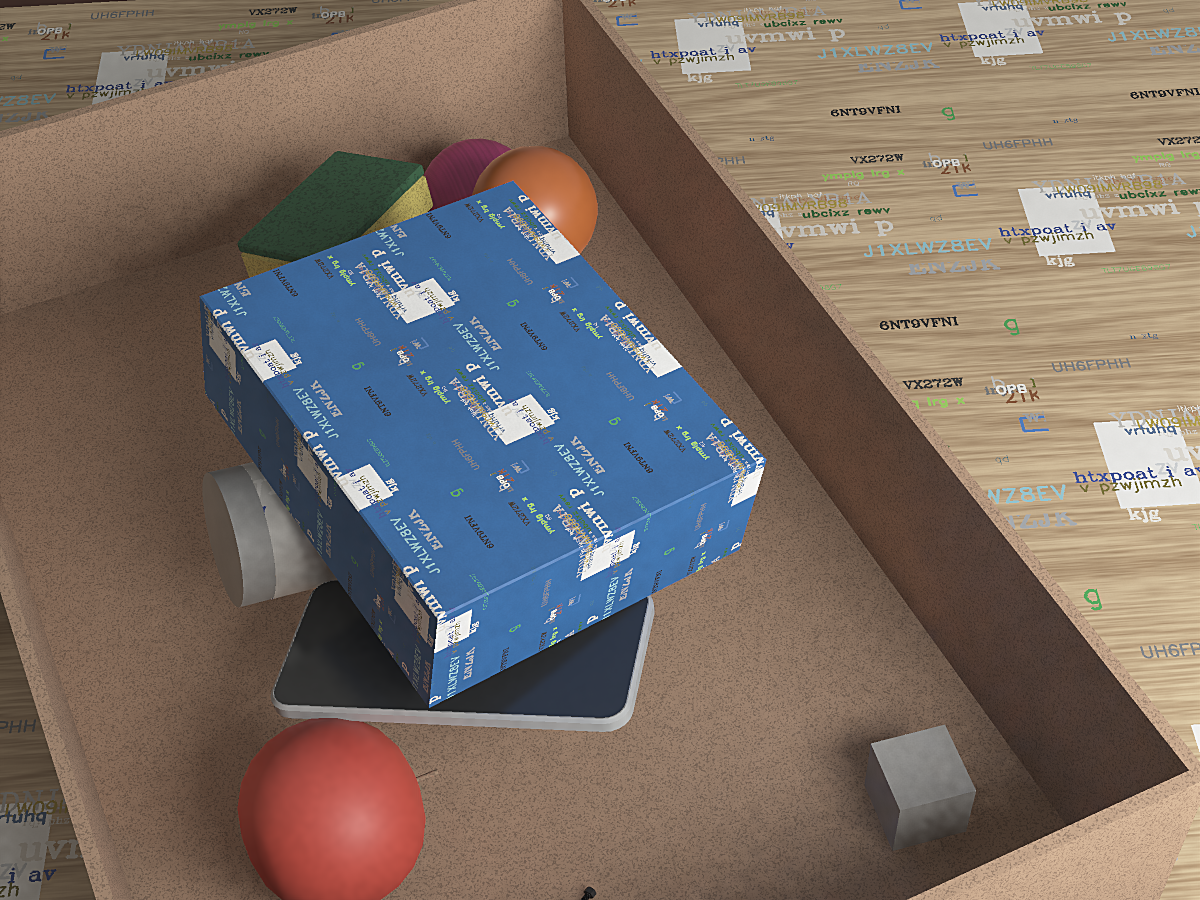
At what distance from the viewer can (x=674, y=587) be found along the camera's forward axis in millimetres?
916

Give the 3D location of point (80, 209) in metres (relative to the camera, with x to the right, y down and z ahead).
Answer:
(-0.290, -0.134, 1.031)

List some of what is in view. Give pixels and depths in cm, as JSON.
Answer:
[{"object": "box", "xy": [475, 434], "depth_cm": 76.7}]

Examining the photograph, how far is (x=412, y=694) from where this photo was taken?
0.784m

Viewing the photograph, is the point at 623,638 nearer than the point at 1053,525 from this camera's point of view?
Yes

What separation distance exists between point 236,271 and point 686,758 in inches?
16.48

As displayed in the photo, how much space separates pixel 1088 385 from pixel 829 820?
1.027 feet

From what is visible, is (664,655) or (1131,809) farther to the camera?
(664,655)

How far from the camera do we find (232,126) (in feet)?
3.400

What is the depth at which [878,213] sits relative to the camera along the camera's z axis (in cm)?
110.0

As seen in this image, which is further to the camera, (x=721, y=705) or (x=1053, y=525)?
(x=1053, y=525)

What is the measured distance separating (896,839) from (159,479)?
42.6 cm

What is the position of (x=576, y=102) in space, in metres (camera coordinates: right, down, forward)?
(-0.014, -0.210, 1.114)

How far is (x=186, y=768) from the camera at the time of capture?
854 millimetres

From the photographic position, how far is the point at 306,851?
74.8cm

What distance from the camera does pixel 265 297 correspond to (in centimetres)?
80.3

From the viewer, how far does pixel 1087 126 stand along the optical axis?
3.768 ft
